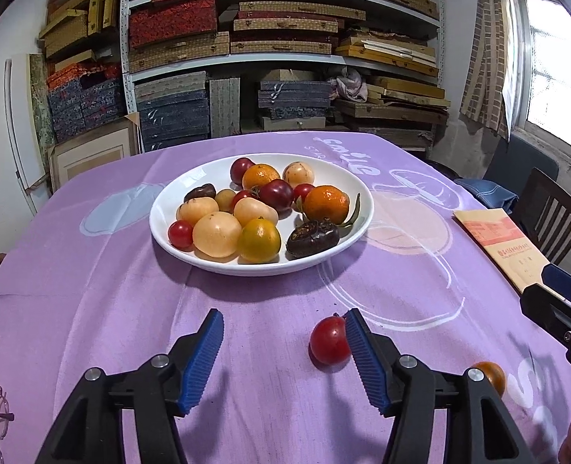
what's the real distance the white plate at column 164, row 205 to the surface at column 187, row 185
In mm, please. Number only. -> 58
what's the real distance the purple tablecloth at column 83, row 298 to the surface at column 383, row 211
In mm, please. Number only. -> 388
what's the real distance the surface at column 321, row 100 to the surface at column 437, row 77
In mm, please. Number only. -> 903
what's the real distance the surface at column 292, row 69 to the surface at column 304, row 74
In mm, please. Number only. -> 76
what depth is the surface at column 292, row 69 at
In mm, please. Number only. -> 1229
How far from the camera would you say the surface at column 383, row 211 is in mm? Number only. -> 323
camera to the purple tablecloth at column 83, row 298 distance pls
In mm, please. Number only. -> 189
Am I right that the white plate at column 164, row 205 is closer to the camera than the surface at column 321, row 100, or not? -> yes
